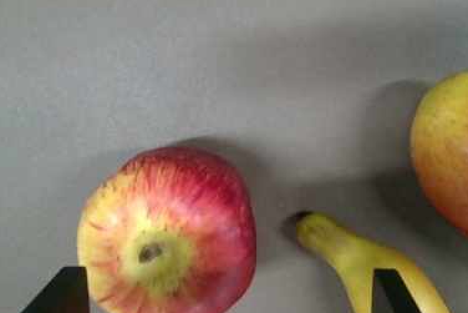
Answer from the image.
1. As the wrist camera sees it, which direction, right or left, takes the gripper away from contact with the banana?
Left
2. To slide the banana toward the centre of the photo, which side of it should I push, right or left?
Right
